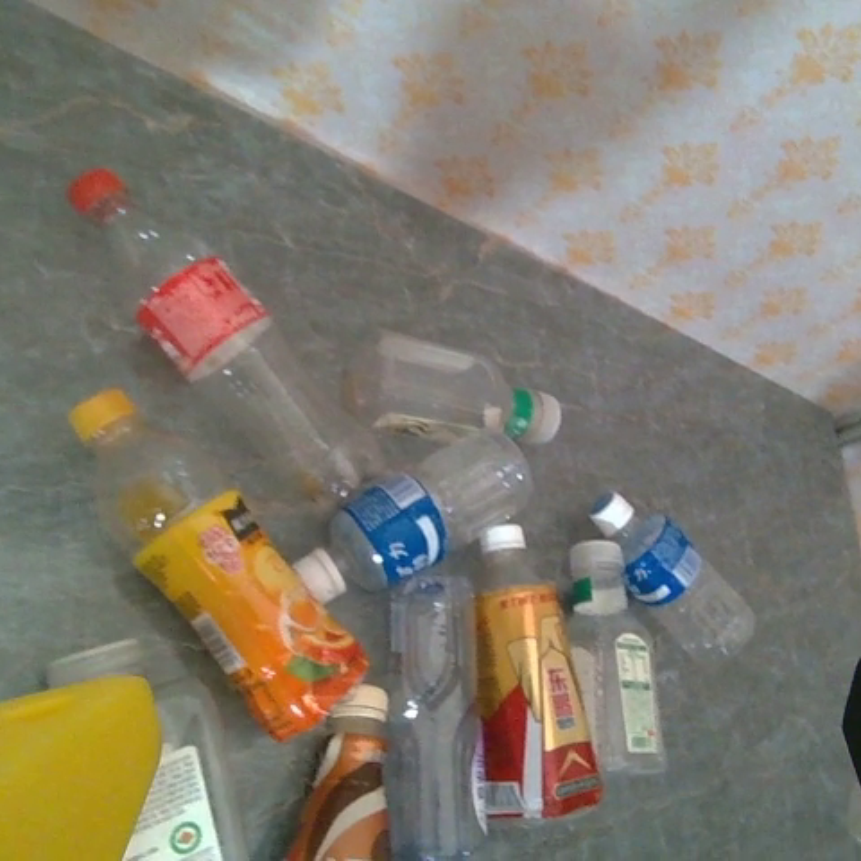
**Seen in this image, does the orange bottle cap at (110, 404) lie left or right of the gripper?**
left

**Is the orange-capped bottle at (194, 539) to the right of the gripper? True or false?**
false

**To reach the orange bottle cap at (110, 404) in this image, which way should the orange-capped bottle go vertically?**
up

